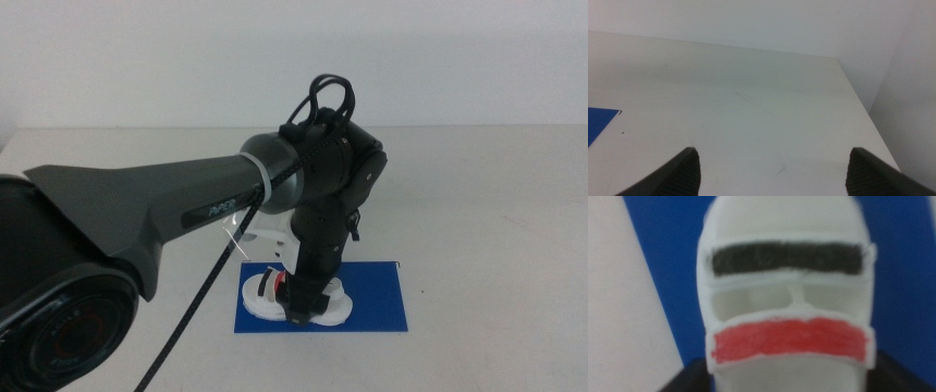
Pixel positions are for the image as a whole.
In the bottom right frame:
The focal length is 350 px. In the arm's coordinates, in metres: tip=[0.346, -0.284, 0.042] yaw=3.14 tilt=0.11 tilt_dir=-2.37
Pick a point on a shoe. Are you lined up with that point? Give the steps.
Shoe: pixel (787, 285)
Going straight down, the gripper lands at: (786, 359)
Offset right in the picture: about -0.001 m
Offset up in the picture: about 0.038 m
Picture right, in the arm's axes = (cos(yaw), sin(yaw)) = (cos(3.14), sin(3.14)) = (-1.000, 0.002)
Picture up, in the arm's axes = (-sin(yaw), cos(yaw)) = (-0.002, -1.000)
Move = offset right * picture right + offset up * picture up = -0.001 * (-1.000, 0.002) + 0.038 * (-0.002, -1.000) = (0.001, -0.038) m
New position = tip + move = (0.346, -0.284) + (0.001, -0.038) = (0.347, -0.322) m
Distance to move = sqrt(0.001^2 + (-0.038)^2) = 0.038 m
Lined up (within 0.02 m)? 0.038 >= 0.02, so no
